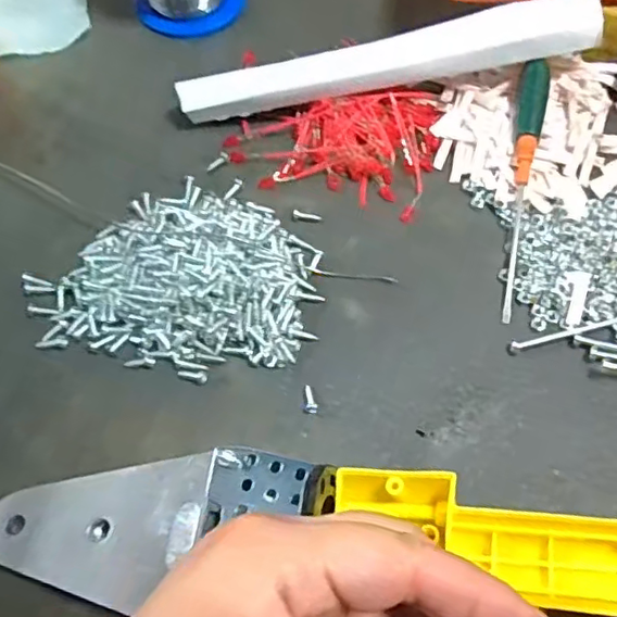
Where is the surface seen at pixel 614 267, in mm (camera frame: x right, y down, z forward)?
(151, -20, 295)

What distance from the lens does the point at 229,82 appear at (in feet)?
1.173

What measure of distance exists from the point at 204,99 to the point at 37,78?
113 mm

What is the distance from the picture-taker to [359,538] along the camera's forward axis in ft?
0.517

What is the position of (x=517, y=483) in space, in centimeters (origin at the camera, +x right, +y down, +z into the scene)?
(9.0, 7.5, 25.8)

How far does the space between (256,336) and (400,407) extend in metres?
0.074

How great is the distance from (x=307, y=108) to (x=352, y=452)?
0.638 feet

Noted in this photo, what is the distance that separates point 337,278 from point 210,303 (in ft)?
0.201

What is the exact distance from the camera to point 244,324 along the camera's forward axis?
1.005ft

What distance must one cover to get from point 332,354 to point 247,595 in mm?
158

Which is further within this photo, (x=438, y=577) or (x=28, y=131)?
(x=28, y=131)

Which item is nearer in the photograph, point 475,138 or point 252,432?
point 252,432

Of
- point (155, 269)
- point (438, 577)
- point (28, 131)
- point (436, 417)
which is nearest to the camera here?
point (438, 577)

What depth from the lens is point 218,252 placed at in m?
0.317

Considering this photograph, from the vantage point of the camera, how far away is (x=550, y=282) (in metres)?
0.301

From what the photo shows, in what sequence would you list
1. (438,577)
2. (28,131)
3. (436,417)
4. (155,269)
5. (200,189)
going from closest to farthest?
(438,577), (436,417), (155,269), (200,189), (28,131)

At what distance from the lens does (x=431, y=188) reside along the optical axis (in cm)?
34.0

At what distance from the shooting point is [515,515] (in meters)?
0.230

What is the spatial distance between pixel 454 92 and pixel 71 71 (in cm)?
22.5

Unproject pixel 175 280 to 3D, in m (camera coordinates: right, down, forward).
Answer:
(-0.059, -0.012, 0.314)

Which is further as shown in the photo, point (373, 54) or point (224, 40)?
point (224, 40)

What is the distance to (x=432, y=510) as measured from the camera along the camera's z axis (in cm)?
24.8

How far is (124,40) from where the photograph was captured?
16.75 inches
